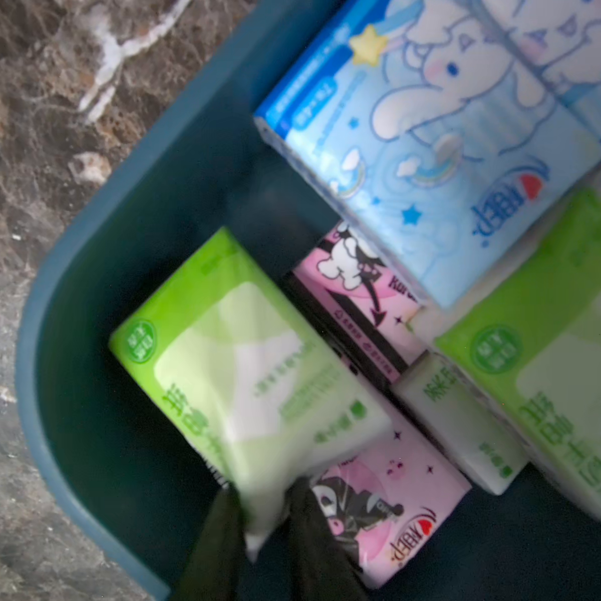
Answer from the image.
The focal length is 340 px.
Cropping away the upper part of the picture bit by bit, which of the blue cartoon pack at (416, 123) or the pink pack at (343, 274) is the last to remain?

The pink pack

If arms enter from the left and right edges of the photo and the nearer arm always does the grasp, should the left arm take the blue cartoon pack at (416, 123)?

No

